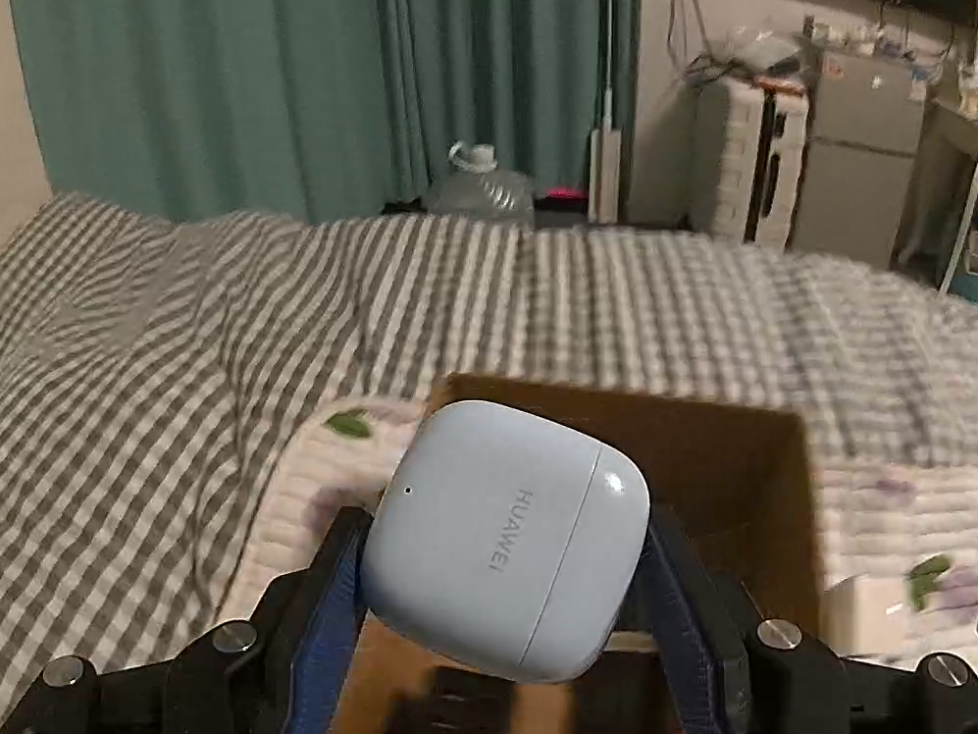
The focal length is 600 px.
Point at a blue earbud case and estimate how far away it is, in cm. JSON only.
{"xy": [507, 541], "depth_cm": 9.8}
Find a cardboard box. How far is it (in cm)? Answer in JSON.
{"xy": [762, 482], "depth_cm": 30.5}
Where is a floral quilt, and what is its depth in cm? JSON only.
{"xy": [968, 511], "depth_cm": 33.6}
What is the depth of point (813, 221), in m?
1.767
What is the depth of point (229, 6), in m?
1.061
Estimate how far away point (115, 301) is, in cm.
51.2
